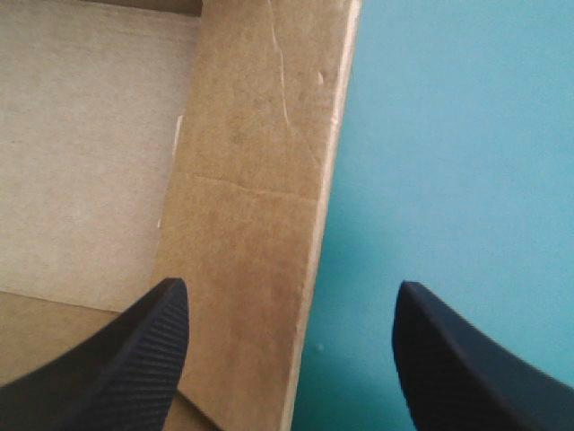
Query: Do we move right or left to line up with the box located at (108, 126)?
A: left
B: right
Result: A
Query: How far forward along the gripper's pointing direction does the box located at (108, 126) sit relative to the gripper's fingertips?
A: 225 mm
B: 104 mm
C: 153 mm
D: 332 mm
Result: C
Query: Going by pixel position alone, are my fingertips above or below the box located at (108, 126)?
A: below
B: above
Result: A
